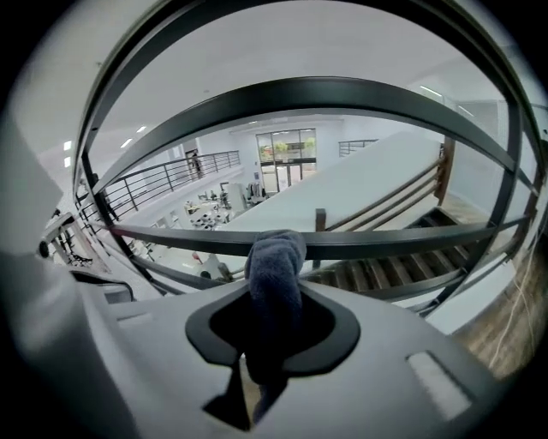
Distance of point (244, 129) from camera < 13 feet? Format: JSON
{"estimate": false}
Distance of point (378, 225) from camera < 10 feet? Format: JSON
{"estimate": true}
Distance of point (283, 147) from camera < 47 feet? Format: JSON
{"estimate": true}
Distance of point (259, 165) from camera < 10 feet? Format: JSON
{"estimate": false}
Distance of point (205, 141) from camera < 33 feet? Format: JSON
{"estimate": true}
